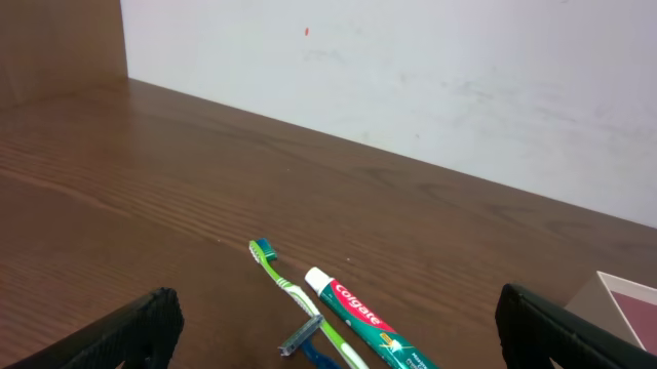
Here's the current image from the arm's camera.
Input: If the end effector should aim straight at the toothpaste tube, what in-plane move is needed?
Output: The move is 3.6cm to the right and 15.0cm down.
Input: The green toothbrush - right of the hand or not?
Output: No
Input: From the tips of the fingers, how far forward along the approach axis is the green toothbrush?
Output: That'd be 19.6cm.
